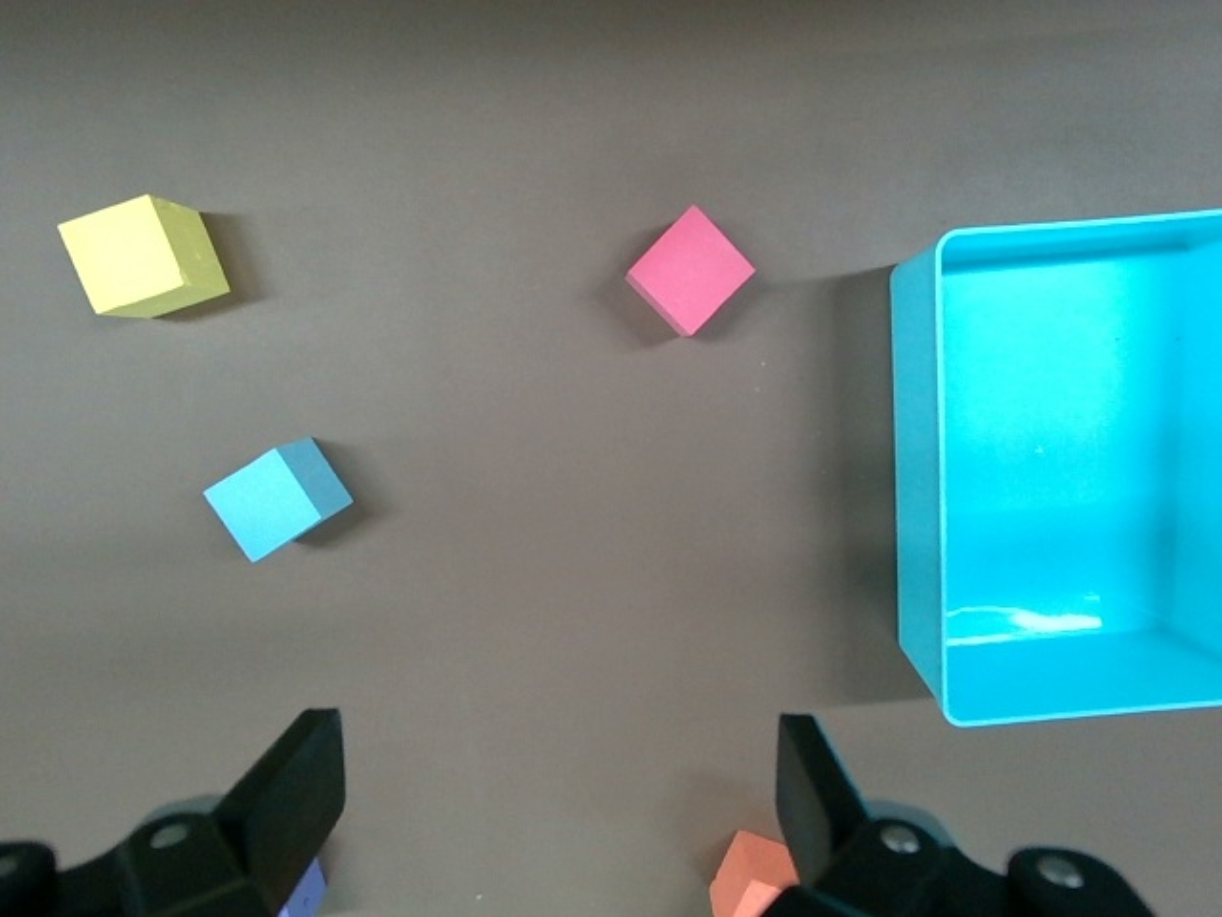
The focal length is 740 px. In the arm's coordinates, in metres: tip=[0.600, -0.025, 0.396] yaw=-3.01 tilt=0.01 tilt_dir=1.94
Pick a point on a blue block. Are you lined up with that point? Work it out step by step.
Blue block: at (287, 491)
Where the gripper would land: (595, 476)
Gap right in the image: about -0.205 m
Gap up in the image: about 0.001 m
Image right, in the arm's axes = (cos(yaw), sin(yaw)) = (cos(-3.01), sin(-3.01)) = (-0.991, -0.131)
Image up, in the arm's axes = (-sin(yaw), cos(yaw)) = (0.131, -0.991)
Move = gap right * image right + gap up * image up = -0.205 * (-0.991, -0.131) + 0.001 * (0.131, -0.991) = (0.203, 0.026) m
New position = tip + move = (0.600, -0.025) + (0.203, 0.026) = (0.803, 0.001) m
Length of the move = sqrt(0.203^2 + 0.026^2) = 0.205 m
Lined up (within 0.02 m)? 0.205 >= 0.02, so no
